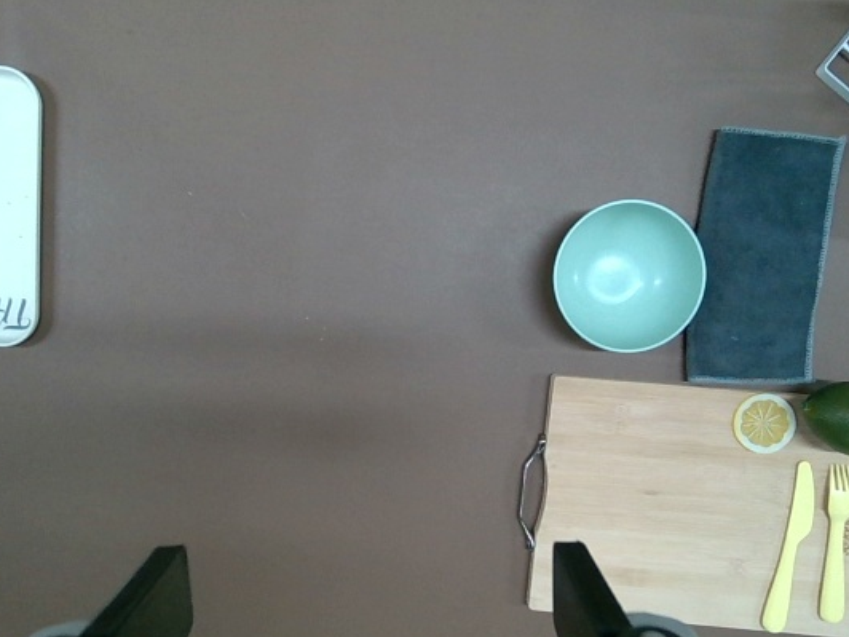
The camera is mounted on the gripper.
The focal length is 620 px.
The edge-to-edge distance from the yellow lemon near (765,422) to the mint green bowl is 10.6 cm.
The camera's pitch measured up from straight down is 4°.
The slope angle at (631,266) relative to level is 13°.
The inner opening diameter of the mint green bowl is 12.2 cm.
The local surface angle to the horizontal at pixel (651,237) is 33°.
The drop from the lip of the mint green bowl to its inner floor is 3.5 cm.
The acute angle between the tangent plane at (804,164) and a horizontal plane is 2°.
